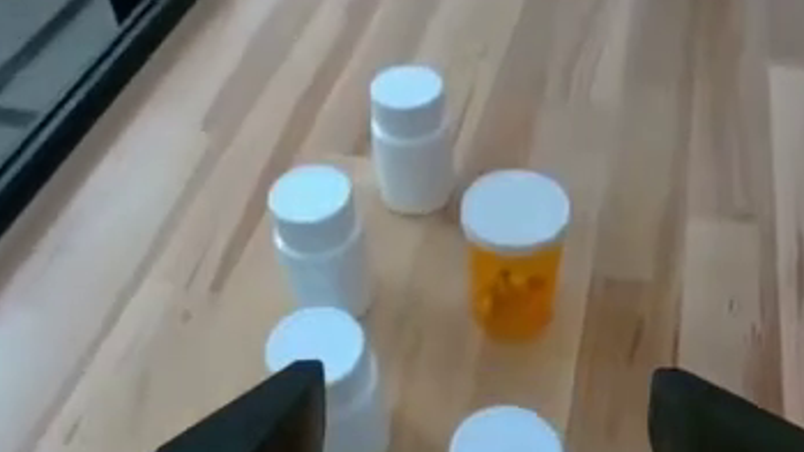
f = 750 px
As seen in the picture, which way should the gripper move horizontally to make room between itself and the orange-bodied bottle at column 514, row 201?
left
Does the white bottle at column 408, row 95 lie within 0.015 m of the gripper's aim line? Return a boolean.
false
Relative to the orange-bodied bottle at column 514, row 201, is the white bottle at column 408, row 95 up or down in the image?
up
